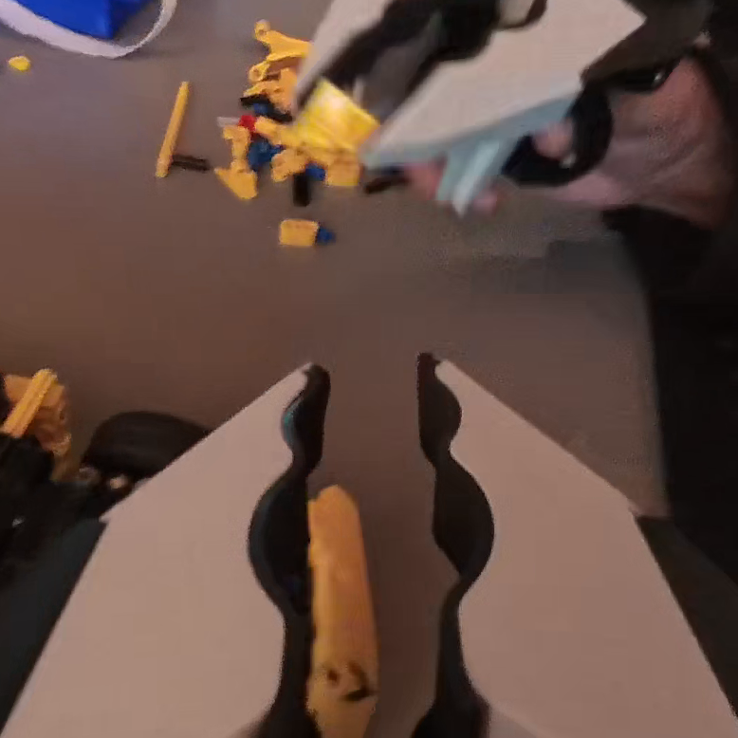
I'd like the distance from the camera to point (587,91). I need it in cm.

The depth is 21.0 centimeters.

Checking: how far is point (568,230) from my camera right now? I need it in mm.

Somewhere near 385 millimeters.

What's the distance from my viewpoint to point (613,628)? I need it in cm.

Looks like 7.7 centimeters.

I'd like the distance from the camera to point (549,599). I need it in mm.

Its depth is about 81 millimeters.

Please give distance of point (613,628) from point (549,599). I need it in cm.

Close to 0.7 centimeters.

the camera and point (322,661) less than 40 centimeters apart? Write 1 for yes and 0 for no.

1

